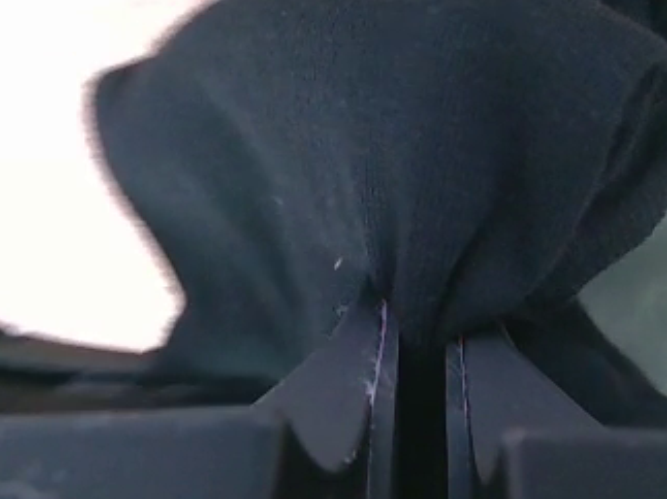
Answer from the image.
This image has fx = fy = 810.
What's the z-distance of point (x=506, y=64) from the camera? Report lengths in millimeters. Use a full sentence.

The range from the camera to point (x=506, y=64) is 110 mm.

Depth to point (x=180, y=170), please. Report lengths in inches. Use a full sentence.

Point (x=180, y=170) is at a depth of 5.9 in.

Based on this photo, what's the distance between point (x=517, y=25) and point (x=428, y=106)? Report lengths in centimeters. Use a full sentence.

Taking depth into account, point (x=517, y=25) and point (x=428, y=106) are 1.7 cm apart.

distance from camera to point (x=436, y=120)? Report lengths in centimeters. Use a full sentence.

From the lens, point (x=436, y=120) is about 11.2 cm away.

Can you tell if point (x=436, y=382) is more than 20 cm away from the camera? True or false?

False

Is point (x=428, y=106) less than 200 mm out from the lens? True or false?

True

